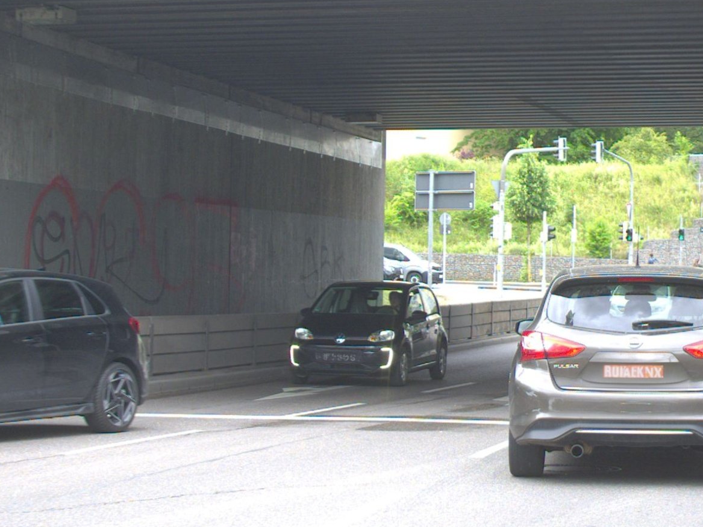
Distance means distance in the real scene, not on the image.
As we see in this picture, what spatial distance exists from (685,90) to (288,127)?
7648 mm

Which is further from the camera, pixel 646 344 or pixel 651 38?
pixel 651 38

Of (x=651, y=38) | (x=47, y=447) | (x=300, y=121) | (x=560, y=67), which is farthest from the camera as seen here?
(x=300, y=121)

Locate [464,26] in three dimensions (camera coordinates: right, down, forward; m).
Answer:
(1.55, -3.25, 28.41)

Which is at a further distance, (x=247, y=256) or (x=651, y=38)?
(x=247, y=256)

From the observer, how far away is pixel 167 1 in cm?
2657

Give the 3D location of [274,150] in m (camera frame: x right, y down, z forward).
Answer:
(-1.42, -2.07, 38.33)

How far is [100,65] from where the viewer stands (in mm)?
30678

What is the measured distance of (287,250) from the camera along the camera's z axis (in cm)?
3921

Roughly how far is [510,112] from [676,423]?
2884 cm

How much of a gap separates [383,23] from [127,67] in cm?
527

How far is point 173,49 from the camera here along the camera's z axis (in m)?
31.4

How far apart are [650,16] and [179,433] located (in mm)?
10968

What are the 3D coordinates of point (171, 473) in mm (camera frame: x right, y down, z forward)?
(-1261, 1468, 14547)

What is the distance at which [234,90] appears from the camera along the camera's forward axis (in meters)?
36.4

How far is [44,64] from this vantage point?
2880 centimetres

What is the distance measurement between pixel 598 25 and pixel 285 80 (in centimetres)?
865

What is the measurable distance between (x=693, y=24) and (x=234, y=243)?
11.1 metres

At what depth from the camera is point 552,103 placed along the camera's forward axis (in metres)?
39.2

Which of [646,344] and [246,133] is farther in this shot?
[246,133]

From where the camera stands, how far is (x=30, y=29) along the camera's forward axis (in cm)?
2845

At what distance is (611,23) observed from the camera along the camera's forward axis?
28031 millimetres

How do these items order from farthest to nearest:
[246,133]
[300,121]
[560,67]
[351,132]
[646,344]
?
1. [351,132]
2. [300,121]
3. [246,133]
4. [560,67]
5. [646,344]
